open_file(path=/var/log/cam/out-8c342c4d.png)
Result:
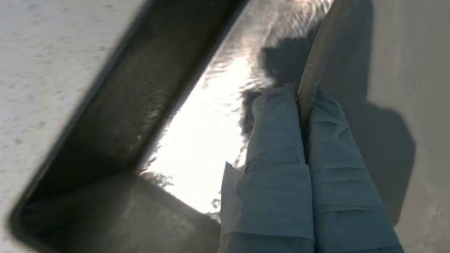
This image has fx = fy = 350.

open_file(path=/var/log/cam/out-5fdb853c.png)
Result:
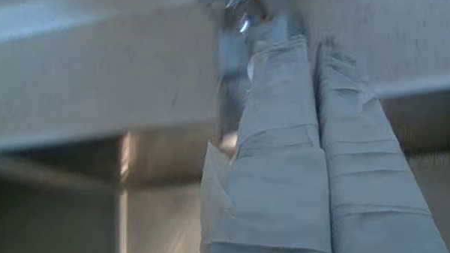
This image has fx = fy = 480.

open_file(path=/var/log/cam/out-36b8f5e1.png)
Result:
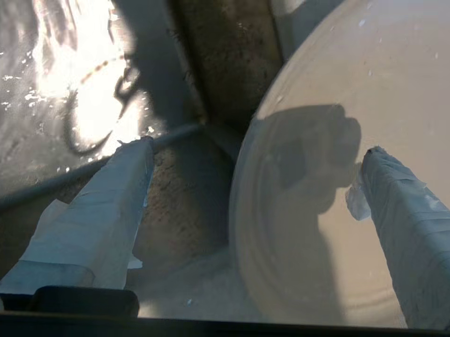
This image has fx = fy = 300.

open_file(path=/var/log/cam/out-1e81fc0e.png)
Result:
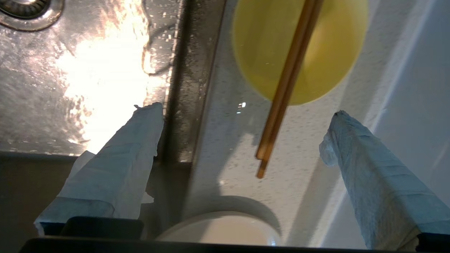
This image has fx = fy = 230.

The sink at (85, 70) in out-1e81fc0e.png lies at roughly 0.394 m from the camera.
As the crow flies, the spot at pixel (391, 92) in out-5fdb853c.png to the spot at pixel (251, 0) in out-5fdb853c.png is 0.126 m.
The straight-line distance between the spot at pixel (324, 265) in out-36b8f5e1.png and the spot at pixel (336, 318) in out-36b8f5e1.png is 0.037 m.
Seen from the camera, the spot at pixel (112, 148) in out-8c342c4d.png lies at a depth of 0.359 m.
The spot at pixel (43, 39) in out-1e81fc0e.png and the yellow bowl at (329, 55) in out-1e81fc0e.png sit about 0.420 m from each other.
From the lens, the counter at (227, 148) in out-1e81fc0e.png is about 0.266 m away.
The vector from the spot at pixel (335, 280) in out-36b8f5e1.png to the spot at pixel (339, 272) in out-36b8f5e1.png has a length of 0.006 m.
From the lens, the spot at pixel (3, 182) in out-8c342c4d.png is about 0.247 m away.
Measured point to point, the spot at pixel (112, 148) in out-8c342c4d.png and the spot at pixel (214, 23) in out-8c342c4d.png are 0.194 m apart.
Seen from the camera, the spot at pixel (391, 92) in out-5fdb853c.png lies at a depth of 0.312 m.
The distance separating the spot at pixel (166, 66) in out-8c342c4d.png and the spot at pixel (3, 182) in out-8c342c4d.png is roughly 0.169 m.
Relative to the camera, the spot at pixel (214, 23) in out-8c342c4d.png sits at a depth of 0.431 m.
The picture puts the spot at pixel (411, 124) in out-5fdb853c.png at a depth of 0.387 m.
